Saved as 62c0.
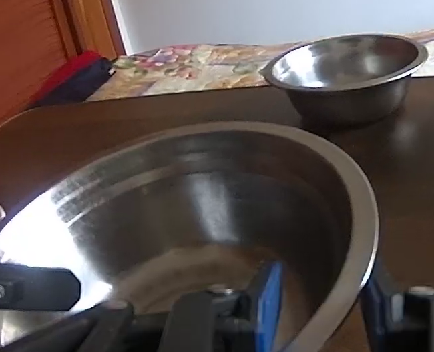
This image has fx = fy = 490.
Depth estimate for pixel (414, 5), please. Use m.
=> 1.92
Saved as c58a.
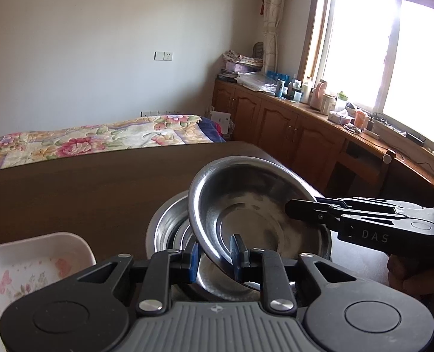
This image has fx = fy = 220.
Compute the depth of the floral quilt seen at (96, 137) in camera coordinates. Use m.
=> 1.10
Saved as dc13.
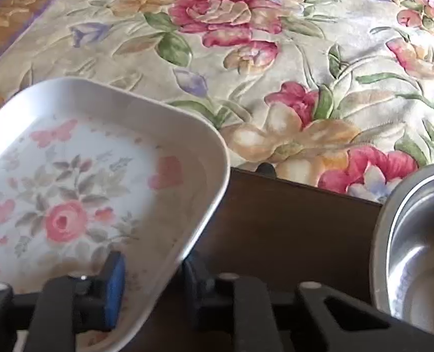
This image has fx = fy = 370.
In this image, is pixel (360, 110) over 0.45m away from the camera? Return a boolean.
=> true
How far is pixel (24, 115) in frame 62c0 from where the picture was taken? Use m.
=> 0.64
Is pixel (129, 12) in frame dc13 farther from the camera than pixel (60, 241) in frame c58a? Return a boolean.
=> true
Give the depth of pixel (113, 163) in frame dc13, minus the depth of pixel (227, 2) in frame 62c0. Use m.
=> -2.07
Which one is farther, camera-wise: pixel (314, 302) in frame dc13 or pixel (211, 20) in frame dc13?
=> pixel (211, 20) in frame dc13
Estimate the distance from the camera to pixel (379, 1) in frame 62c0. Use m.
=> 1.98
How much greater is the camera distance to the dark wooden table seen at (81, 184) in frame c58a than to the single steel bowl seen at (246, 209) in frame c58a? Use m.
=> 0.11
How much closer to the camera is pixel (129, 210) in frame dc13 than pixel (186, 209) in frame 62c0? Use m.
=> 0.05
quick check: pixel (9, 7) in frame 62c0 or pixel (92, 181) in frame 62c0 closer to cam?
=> pixel (92, 181) in frame 62c0
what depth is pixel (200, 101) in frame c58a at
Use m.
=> 2.32
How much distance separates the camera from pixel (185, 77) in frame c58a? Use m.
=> 2.10
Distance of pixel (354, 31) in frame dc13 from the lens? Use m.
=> 0.81
